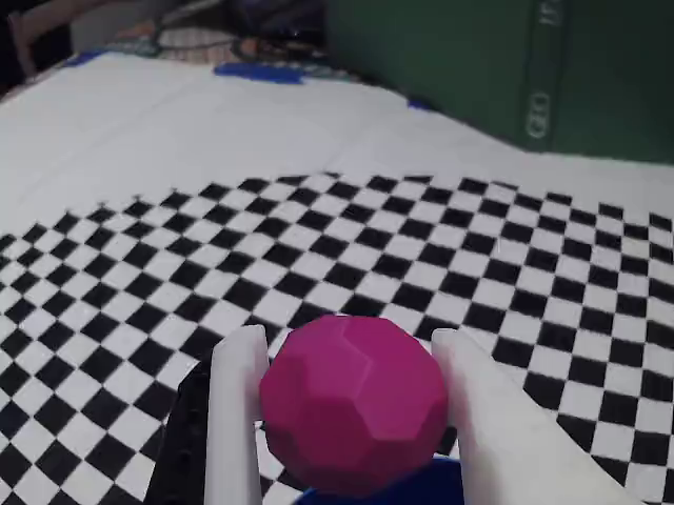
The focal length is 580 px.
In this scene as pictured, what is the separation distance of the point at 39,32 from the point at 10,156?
1.488 ft

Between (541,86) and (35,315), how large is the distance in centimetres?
38.7

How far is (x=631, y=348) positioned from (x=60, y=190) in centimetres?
40.7

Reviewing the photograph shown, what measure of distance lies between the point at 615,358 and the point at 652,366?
0.023 meters

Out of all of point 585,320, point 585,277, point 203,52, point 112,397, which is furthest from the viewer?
point 203,52

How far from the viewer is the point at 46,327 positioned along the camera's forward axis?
268mm

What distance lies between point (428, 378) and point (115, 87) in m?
0.577

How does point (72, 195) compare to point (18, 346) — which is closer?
point (18, 346)

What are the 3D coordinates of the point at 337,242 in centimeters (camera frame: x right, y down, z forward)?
(-2.4, -0.4, 34.3)

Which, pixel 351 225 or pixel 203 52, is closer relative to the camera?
pixel 351 225

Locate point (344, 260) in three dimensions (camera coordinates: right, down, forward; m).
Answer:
(-0.019, 0.006, 0.330)

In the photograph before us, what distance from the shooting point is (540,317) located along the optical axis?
29.8 cm

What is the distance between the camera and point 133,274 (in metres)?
0.310

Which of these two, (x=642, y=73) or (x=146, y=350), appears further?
(x=642, y=73)

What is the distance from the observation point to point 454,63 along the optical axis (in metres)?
0.459

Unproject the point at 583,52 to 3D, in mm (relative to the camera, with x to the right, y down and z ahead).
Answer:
(156, -150, 390)

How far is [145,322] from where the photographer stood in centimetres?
27.9

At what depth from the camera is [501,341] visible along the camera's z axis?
0.283m

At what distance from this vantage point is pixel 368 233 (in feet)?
1.153

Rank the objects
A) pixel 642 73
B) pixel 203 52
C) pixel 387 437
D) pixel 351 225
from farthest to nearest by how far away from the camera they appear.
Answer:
1. pixel 203 52
2. pixel 642 73
3. pixel 351 225
4. pixel 387 437

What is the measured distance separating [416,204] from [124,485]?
0.841 ft

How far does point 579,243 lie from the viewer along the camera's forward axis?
0.353m

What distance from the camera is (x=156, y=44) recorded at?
2.187 ft
